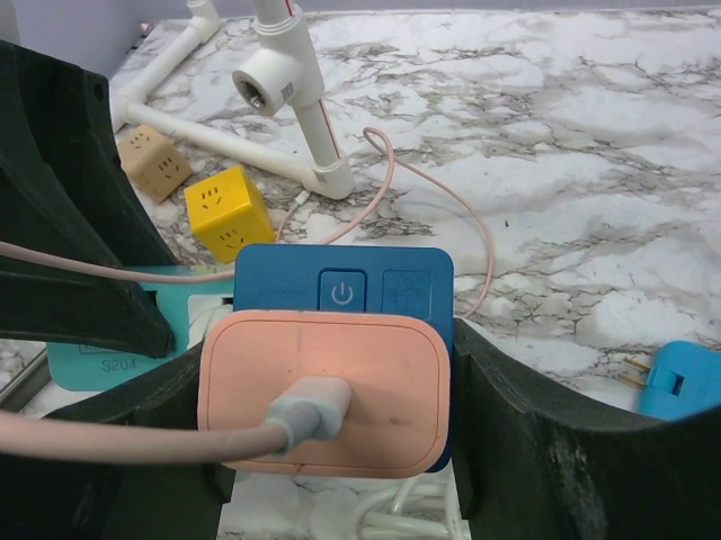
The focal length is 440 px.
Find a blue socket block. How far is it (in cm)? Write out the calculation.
Pixel: (407, 281)
Endpoints: (238, 258), (453, 304)
Apparent size = sqrt((453 - 238)^2 + (304 - 258)^2) = 220 px
Real size: about 5.8 cm
Distance = focal length * real size / apparent size = 440 * 5.8 / 220 = 11.6 cm
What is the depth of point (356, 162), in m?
0.46
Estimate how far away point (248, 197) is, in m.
0.39
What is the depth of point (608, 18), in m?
0.48
